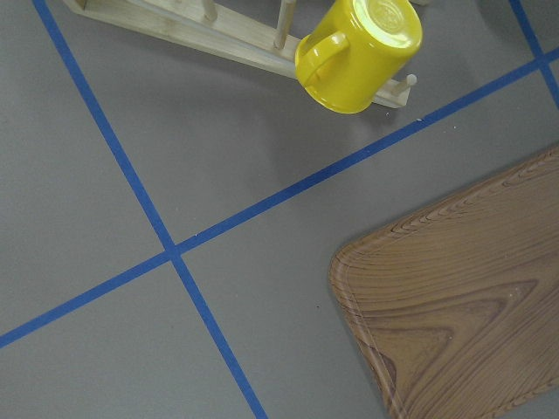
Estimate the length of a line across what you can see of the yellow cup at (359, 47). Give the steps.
Physical span ≈ 6.4 cm
Opposite edges: (324, 16), (391, 76)
Span in pixels = √((391 - 324)² + (76 - 16)²) = 90 px
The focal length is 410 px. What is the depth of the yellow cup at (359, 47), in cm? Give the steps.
Depth = focal length × physical span / span in pixels = 410 × 6.4 / 90 = 29.2 cm
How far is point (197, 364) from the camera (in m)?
0.381
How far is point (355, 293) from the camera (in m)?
0.377
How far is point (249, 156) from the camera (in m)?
0.378
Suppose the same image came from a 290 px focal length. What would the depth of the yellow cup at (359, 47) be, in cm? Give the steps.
Depth = focal length × physical span / span in pixels = 290 × 6.4 / 90 = 20.6 cm
